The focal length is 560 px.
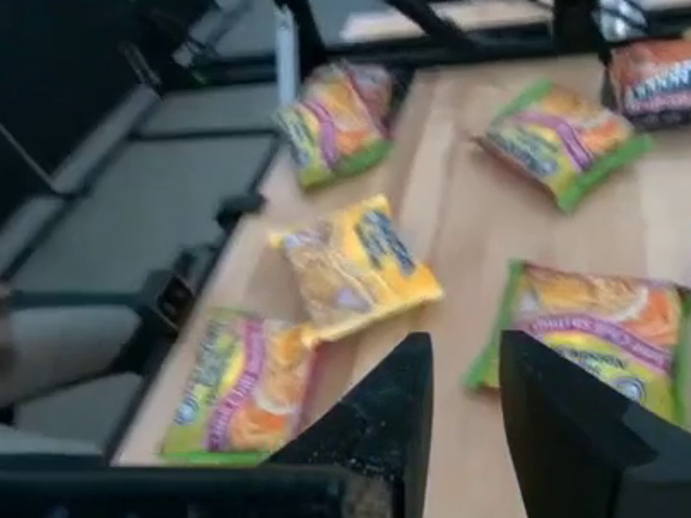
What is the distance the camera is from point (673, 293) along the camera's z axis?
377 mm

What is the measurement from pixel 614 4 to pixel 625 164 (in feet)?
0.85

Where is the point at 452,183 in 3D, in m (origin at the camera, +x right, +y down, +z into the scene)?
(0.113, -0.079, 0.575)

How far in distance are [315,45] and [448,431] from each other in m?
0.58

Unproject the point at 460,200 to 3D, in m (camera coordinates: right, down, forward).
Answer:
(0.118, -0.059, 0.553)

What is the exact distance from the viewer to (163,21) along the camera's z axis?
2.835 ft

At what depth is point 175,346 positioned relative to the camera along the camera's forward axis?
53.6 centimetres

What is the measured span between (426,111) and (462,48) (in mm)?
112

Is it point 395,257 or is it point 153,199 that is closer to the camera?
point 395,257

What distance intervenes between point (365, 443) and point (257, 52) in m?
0.90

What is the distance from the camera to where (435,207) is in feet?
1.83

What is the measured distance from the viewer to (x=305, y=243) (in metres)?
0.53

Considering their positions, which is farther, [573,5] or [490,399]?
[573,5]

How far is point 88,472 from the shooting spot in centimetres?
3.7

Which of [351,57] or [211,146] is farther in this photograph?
[211,146]

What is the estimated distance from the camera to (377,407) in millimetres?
72

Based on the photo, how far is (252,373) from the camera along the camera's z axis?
17.57 inches

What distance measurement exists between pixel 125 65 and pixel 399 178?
277.7 centimetres

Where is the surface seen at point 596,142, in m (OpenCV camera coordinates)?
(0.237, -0.110, 0.501)

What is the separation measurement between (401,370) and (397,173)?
1.775 ft

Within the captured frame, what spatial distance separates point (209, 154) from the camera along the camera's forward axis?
8.621 feet

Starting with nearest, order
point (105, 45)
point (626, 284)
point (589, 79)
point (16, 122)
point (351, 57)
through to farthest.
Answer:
point (626, 284)
point (589, 79)
point (351, 57)
point (16, 122)
point (105, 45)

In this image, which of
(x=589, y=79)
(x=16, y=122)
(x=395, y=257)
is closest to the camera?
(x=395, y=257)
